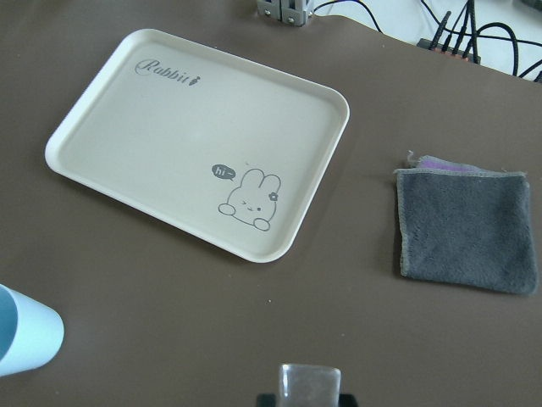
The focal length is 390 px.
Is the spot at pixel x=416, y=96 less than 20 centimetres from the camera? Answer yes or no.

No.

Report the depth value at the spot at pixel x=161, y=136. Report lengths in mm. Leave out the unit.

458

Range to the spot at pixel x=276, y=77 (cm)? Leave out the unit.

47.3

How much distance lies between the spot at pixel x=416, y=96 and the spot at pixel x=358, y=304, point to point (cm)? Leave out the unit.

25.1

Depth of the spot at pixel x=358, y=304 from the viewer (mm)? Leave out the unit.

373

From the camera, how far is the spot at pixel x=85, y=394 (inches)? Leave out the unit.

14.2

